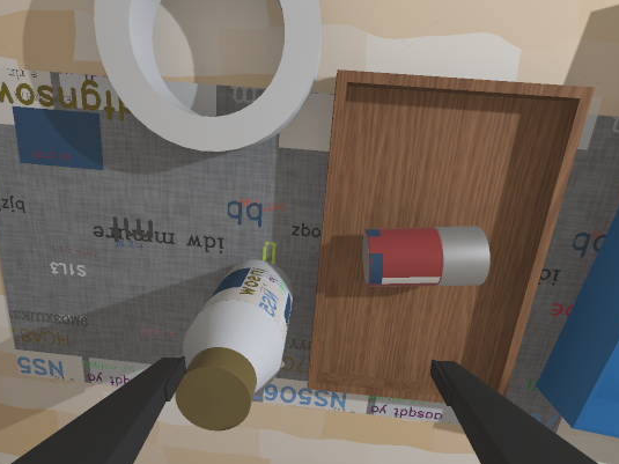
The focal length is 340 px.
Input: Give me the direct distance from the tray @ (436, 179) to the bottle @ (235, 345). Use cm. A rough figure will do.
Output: Around 14 centimeters.
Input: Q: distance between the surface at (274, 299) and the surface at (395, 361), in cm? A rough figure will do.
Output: I'd say 10 centimeters.
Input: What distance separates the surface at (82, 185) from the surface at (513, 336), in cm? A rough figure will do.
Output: It comes to 28 centimeters.
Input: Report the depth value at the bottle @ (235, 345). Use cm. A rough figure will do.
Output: The bottle @ (235, 345) sits about 14 centimeters away.
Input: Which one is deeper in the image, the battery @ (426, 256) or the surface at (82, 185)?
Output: Probably the surface at (82, 185).
